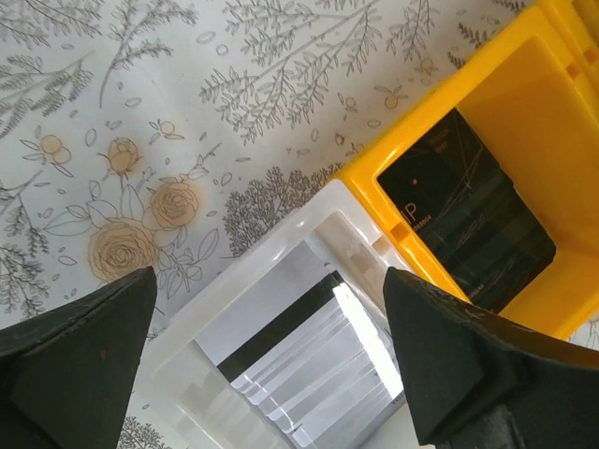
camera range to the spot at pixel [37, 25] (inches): 8.2
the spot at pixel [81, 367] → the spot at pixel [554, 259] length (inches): 11.2
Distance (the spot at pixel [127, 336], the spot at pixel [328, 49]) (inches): 7.9
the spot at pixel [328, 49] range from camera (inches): 9.6
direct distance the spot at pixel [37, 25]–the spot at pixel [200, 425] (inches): 9.7
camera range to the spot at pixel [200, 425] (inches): 9.5
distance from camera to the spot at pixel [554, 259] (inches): 10.7
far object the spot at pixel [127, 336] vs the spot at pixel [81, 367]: spot at pixel [127, 336]
